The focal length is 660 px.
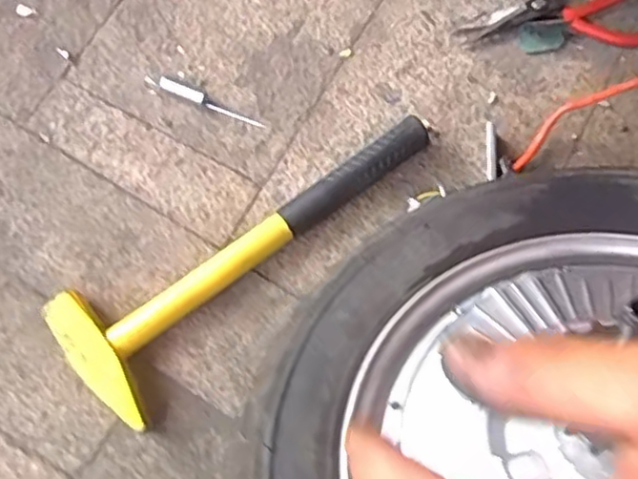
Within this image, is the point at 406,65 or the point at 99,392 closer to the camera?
the point at 99,392

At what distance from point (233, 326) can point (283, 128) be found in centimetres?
16.6

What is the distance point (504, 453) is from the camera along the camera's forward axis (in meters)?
0.32

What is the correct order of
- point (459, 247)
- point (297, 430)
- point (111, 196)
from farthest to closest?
point (111, 196)
point (459, 247)
point (297, 430)

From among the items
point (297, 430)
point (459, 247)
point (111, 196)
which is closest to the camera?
point (297, 430)

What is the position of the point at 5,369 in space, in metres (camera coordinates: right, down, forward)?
(-0.231, 0.096, 0.484)

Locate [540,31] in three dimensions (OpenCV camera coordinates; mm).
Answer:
(185, -174, 552)

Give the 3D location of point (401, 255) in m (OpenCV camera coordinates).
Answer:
(0.052, 0.010, 0.417)

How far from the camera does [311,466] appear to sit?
345 mm

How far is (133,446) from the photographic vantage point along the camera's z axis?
0.47 meters

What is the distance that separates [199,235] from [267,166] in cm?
7.8

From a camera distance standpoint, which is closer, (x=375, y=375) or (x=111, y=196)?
(x=375, y=375)

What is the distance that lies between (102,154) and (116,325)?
5.78 inches

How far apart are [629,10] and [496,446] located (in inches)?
16.39

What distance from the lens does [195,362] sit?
0.48 m

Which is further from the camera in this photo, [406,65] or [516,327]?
[406,65]

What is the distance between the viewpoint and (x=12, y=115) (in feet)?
1.78

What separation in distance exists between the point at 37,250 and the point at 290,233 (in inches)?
7.76

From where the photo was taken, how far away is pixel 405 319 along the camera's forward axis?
0.40 meters

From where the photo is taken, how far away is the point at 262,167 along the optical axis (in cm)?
53.1

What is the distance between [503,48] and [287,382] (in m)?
0.34

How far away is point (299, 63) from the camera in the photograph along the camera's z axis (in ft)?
1.82

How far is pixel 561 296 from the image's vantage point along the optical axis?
37.0 centimetres
